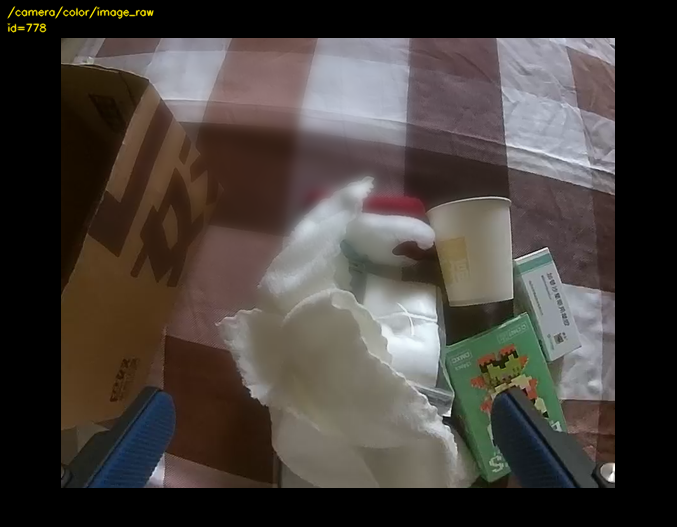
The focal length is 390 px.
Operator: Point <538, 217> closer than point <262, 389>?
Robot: no
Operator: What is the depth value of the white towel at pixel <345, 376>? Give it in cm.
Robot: 21.6
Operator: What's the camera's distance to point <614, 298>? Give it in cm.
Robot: 30.7
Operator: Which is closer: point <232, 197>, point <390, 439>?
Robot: point <390, 439>
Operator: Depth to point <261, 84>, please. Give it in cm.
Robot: 36.7
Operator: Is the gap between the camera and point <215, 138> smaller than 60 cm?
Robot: yes
